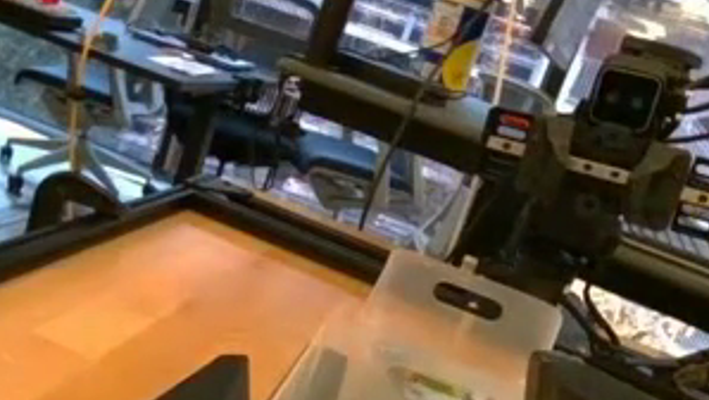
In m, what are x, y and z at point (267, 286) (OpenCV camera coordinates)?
(-0.081, 0.080, 0.699)

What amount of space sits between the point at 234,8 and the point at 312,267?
9.248 feet

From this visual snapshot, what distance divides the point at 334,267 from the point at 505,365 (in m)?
0.34

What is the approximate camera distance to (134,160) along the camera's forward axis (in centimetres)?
339.8

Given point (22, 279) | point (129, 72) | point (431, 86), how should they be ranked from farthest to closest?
point (129, 72) → point (431, 86) → point (22, 279)

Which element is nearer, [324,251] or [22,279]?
[22,279]

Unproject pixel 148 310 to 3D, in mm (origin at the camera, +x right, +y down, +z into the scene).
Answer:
(-154, 83, 562)

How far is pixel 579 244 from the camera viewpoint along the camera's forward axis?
28.86 inches

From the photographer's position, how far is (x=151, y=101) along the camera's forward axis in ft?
10.05

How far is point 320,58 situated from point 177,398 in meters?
1.16

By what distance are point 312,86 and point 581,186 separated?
24.91 inches

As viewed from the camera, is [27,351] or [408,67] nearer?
[27,351]

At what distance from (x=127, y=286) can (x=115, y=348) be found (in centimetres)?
10.1

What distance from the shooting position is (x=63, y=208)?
2.158 feet

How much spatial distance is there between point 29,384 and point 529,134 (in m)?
0.41

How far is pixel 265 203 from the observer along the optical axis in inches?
34.37

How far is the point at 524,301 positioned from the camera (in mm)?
579

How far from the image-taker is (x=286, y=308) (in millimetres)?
664

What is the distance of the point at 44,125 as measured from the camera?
134.45 inches

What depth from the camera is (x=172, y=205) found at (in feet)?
2.57

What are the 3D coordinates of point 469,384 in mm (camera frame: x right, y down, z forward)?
(71, 116, 481)

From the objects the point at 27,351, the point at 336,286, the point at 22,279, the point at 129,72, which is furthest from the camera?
the point at 129,72
